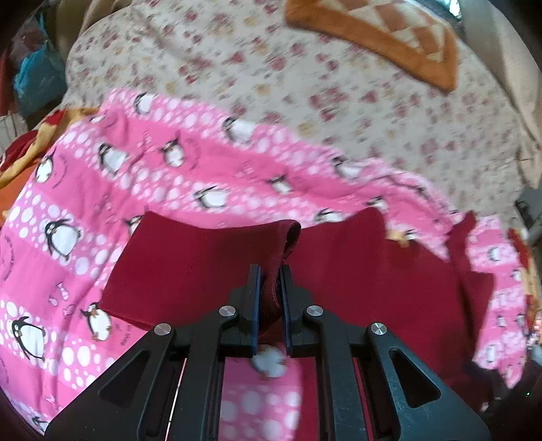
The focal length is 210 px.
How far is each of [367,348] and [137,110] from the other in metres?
0.421

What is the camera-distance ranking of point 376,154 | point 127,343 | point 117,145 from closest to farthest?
1. point 127,343
2. point 117,145
3. point 376,154

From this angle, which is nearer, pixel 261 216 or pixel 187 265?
pixel 187 265

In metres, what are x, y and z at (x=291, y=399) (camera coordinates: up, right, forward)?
(-0.168, 0.022, 0.144)

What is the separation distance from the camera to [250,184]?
0.336 m

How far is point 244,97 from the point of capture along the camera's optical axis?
12.37 inches

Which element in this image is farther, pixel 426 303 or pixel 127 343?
pixel 426 303

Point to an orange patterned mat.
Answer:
(390,37)

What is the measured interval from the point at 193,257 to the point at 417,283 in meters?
0.314

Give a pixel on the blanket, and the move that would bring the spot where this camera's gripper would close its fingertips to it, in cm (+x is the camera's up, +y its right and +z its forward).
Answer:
(102,204), offset (6.0, -22.8, 8.9)

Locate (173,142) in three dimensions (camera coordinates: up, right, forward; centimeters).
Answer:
(12.9, -15.3, 29.6)

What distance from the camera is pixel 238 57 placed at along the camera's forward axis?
0.286 metres

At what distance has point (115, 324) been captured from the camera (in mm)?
162

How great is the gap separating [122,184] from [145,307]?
18.8cm

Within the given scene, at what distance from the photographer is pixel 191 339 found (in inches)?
2.37

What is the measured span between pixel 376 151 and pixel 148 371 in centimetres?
42.0

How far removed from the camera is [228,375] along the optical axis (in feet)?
0.505

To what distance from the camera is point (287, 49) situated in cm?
27.3

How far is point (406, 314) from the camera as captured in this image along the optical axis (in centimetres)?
21.3
